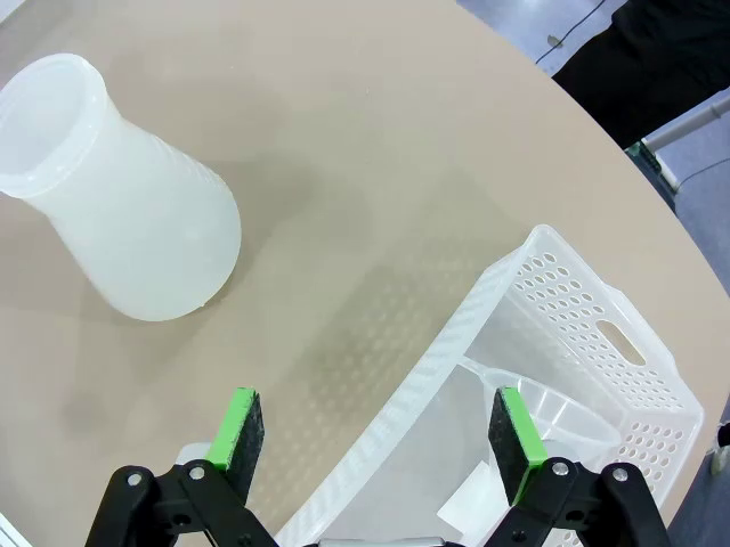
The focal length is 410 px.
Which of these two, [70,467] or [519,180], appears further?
[519,180]

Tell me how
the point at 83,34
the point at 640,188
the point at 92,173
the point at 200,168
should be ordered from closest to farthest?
the point at 92,173 → the point at 200,168 → the point at 83,34 → the point at 640,188

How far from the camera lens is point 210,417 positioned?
0.798 feet

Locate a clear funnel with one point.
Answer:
[548,417]

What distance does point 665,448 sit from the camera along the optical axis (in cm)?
24.4

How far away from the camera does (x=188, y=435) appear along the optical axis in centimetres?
23.9

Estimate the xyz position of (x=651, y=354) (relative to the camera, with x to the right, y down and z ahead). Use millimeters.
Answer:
(191, 51, 229)

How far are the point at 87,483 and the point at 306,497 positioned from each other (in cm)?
15.9

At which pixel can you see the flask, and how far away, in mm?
[127,217], 138 mm

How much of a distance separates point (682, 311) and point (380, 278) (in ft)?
1.019

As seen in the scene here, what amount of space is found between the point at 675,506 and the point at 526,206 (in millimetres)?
360

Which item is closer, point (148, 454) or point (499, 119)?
point (148, 454)

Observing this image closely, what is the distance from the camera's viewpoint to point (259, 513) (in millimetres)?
240

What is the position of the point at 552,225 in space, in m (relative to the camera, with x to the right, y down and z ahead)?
(0.148, -0.043, 0.306)

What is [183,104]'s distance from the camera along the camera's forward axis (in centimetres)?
26.6

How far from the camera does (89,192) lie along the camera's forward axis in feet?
0.363

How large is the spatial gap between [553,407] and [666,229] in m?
0.220

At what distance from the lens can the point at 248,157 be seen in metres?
0.270

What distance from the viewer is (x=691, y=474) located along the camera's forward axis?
0.309 metres
